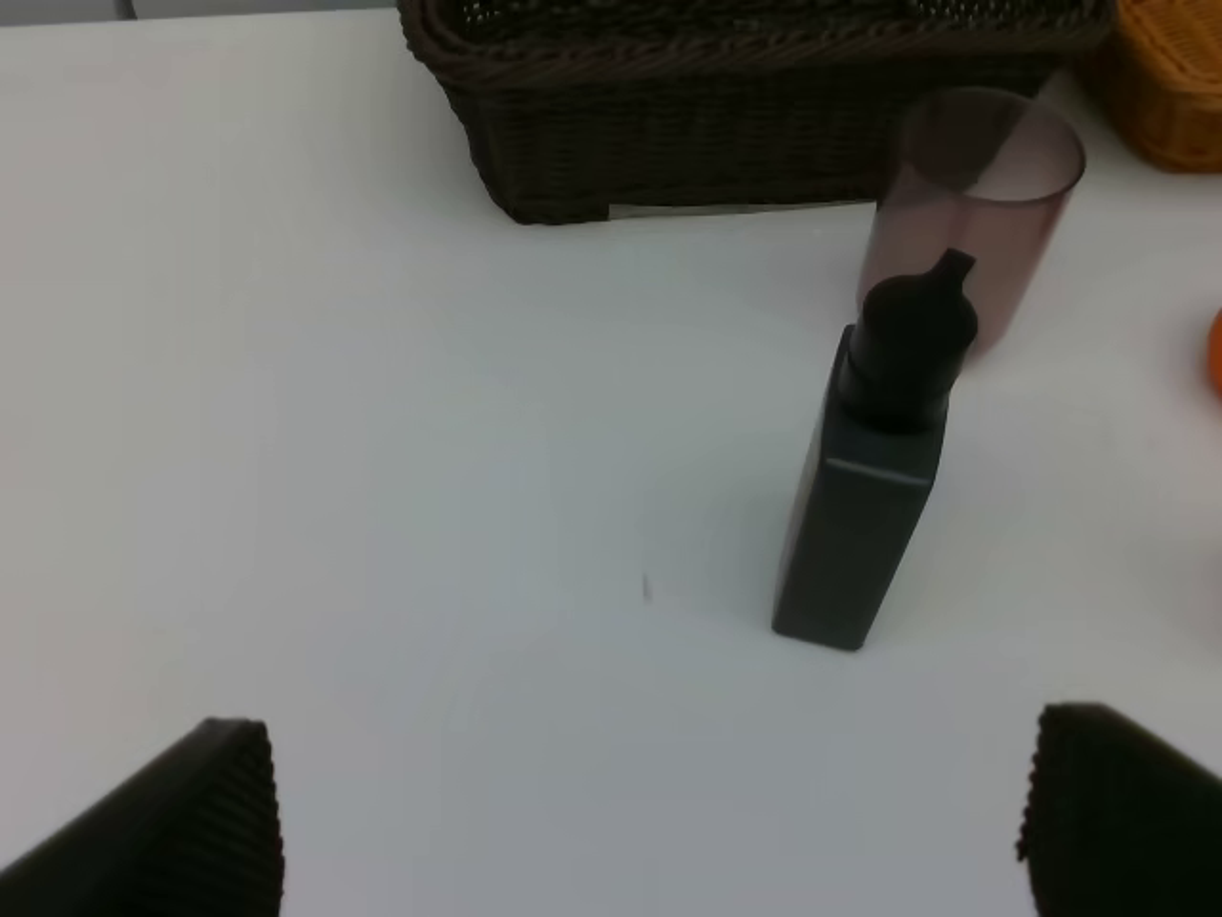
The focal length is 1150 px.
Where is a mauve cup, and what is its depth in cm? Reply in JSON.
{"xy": [986, 170], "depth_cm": 46.5}
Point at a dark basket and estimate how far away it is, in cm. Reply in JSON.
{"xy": [596, 106], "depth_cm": 47.0}
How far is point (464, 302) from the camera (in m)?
0.504
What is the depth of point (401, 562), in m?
0.424
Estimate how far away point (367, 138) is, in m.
0.566
